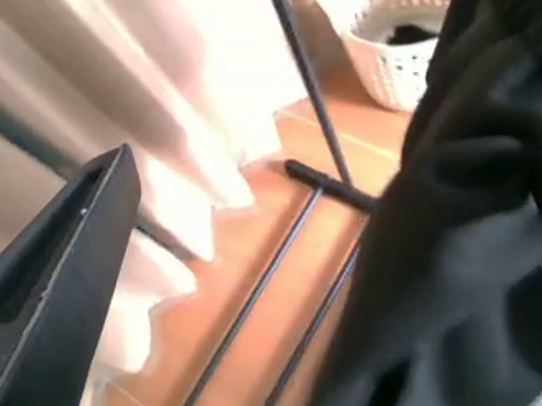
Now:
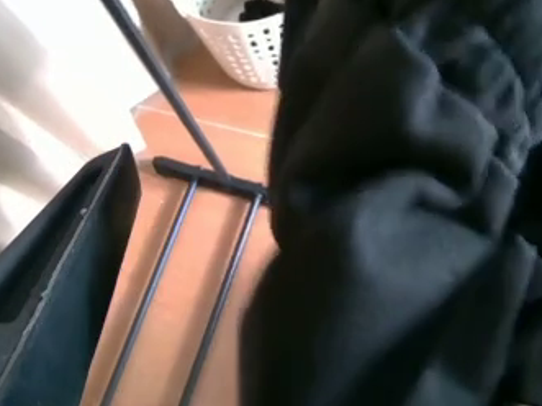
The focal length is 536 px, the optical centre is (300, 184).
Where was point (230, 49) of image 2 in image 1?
[375, 69]
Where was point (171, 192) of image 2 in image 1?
[296, 195]
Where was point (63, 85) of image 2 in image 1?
[222, 83]
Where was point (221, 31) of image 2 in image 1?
[370, 51]
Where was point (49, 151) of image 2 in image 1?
[200, 138]
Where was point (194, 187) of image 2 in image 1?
[319, 193]
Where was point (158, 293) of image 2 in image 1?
[269, 286]
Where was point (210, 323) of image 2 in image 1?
[312, 323]
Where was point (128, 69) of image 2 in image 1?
[279, 75]
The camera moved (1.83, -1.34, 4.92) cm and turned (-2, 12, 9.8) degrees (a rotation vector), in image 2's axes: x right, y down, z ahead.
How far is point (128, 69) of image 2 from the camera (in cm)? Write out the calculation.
In image 1: (279, 75)
Lens distortion: small
Without the rotation = (279, 75) rotated by (2, -12, -9.8) degrees = (143, 67)
Parallax in x = 143 - 128 = 15 px
Pixels from centre = 143 - 300 = -157 px
Depth = (focal length · move right - pixels from centre · move ahead) / parallax = (536 · 1.83 - (-157) · 4.92) / 15 = (980.88 - (-772.44)) / 15 = 1753.32 / 15 = 116.9 cm
